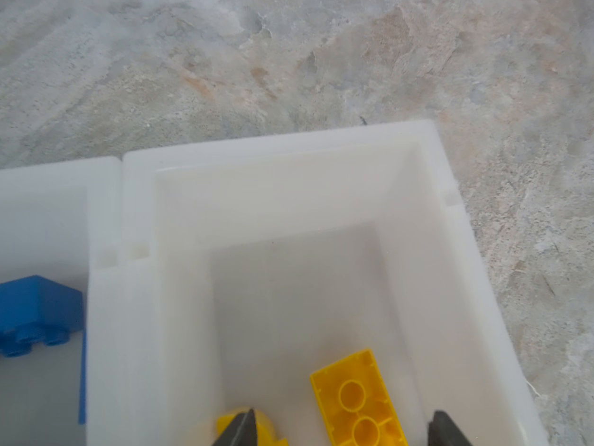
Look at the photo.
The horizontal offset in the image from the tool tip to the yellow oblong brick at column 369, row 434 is 14mm to the right.
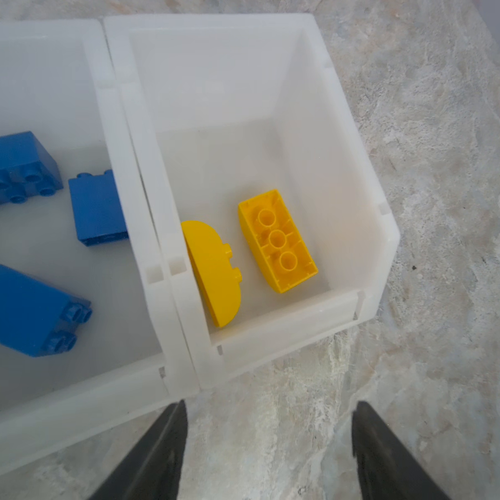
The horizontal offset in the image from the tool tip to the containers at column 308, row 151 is 30mm to the right.
